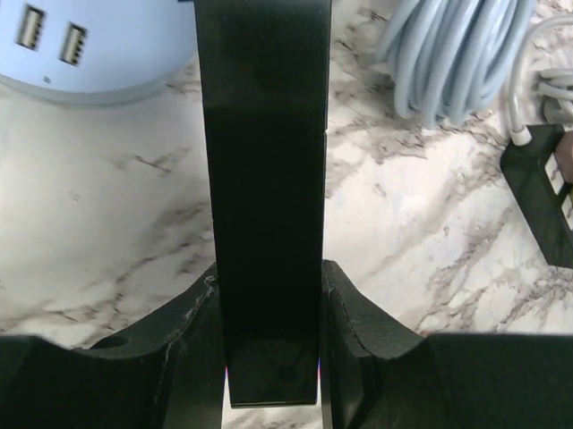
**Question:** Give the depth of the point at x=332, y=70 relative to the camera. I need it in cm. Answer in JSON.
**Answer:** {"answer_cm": 22.1}

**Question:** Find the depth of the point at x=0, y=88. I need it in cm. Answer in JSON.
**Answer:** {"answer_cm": 14.6}

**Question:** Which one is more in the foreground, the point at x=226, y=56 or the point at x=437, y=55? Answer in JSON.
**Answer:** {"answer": "point at x=226, y=56"}

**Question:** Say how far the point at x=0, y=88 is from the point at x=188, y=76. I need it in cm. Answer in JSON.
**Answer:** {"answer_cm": 7.2}

